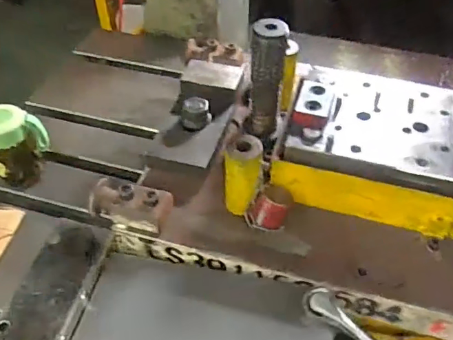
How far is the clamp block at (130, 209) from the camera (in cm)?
54.5
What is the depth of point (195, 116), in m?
0.618
